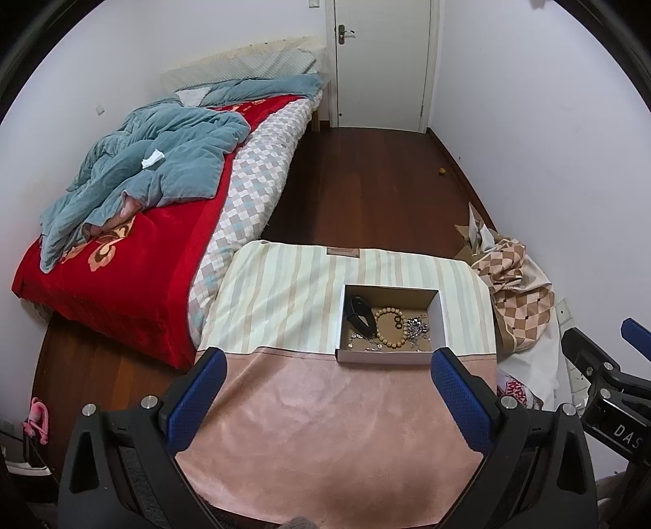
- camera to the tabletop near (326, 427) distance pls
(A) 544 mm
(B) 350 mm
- (B)
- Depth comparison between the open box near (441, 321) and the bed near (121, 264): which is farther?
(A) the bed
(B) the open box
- (A)
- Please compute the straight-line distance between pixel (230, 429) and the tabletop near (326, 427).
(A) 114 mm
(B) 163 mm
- (B)
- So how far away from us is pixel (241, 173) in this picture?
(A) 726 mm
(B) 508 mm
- (A)
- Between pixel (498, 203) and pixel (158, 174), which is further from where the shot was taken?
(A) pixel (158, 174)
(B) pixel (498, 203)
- (B)
